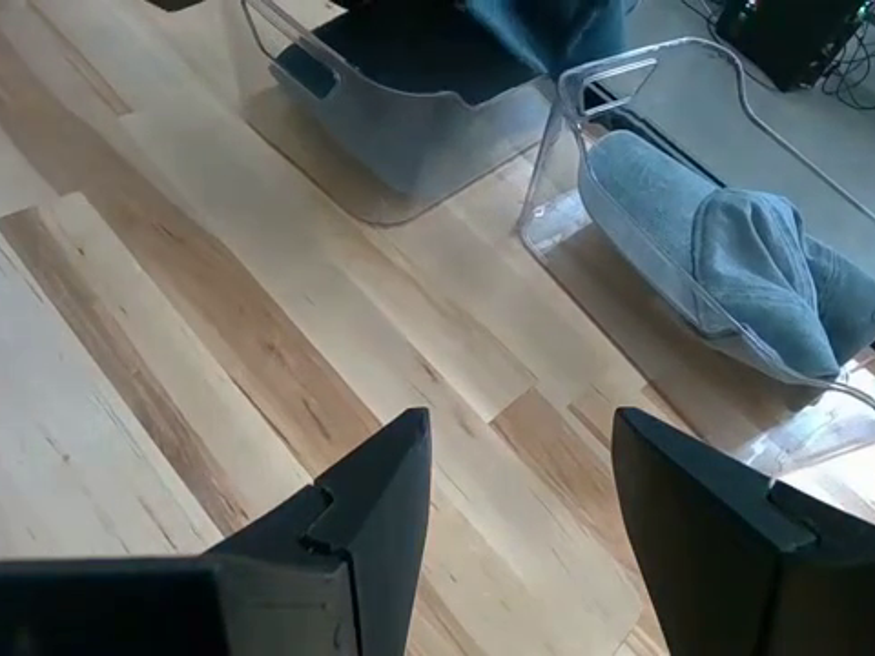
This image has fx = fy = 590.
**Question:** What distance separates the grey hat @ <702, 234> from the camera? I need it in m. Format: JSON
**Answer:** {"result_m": 0.332}

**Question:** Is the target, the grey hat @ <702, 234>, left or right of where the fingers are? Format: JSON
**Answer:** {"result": "right"}

